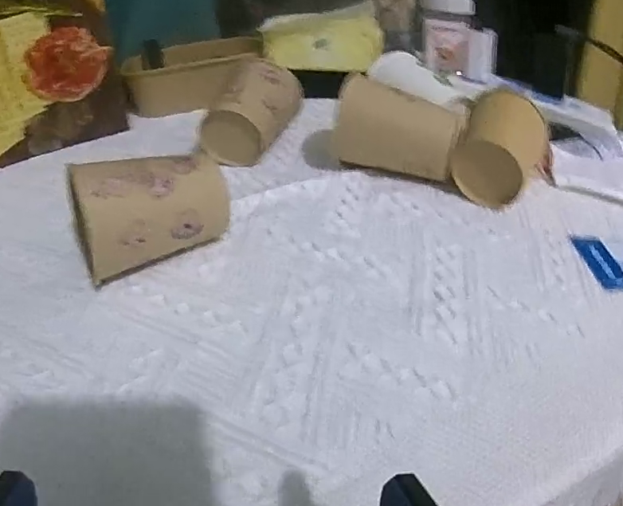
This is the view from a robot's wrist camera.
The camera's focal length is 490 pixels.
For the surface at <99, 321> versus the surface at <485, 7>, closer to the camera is the surface at <99, 321>.
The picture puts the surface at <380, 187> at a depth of 13.9 in.
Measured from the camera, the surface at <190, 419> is 7.6 in away.
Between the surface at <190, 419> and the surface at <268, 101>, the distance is 10.6 in.
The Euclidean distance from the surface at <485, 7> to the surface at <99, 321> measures 36.3 in.
